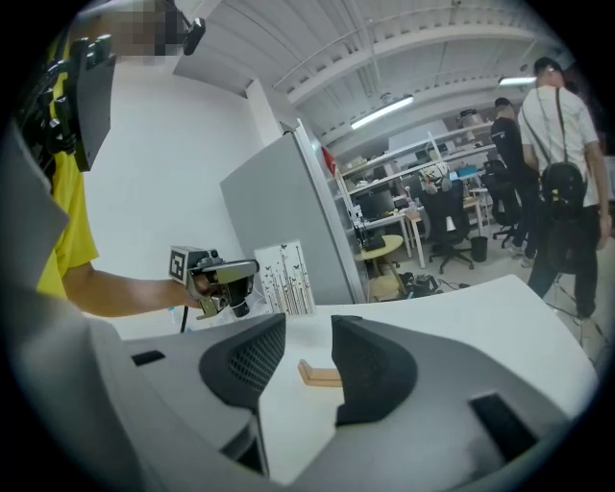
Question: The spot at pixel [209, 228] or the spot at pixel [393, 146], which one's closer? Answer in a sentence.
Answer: Of the spot at pixel [209, 228] and the spot at pixel [393, 146], the one nearer the lens is the spot at pixel [209, 228].

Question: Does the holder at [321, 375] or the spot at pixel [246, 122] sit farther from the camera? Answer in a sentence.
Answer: Given the holder at [321, 375] and the spot at pixel [246, 122], the farther one from the lens is the spot at pixel [246, 122].

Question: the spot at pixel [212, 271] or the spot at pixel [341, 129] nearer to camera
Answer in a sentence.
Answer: Between the spot at pixel [212, 271] and the spot at pixel [341, 129], the one closer to the camera is the spot at pixel [212, 271].

